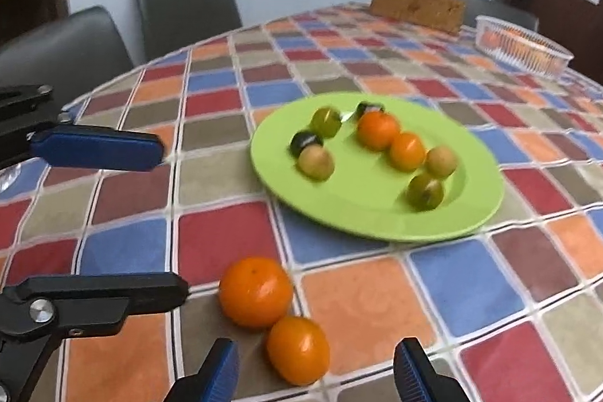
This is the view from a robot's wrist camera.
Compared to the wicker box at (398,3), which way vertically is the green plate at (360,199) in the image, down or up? down
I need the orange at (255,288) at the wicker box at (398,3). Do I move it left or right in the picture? right
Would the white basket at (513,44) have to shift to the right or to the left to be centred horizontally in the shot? left
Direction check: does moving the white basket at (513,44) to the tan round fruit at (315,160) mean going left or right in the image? left
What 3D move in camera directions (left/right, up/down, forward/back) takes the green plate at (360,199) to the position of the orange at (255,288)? left 0.06 metres; down 0.06 metres; back 0.09 metres
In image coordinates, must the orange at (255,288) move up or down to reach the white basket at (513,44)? up
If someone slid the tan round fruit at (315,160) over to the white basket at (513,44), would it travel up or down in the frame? up
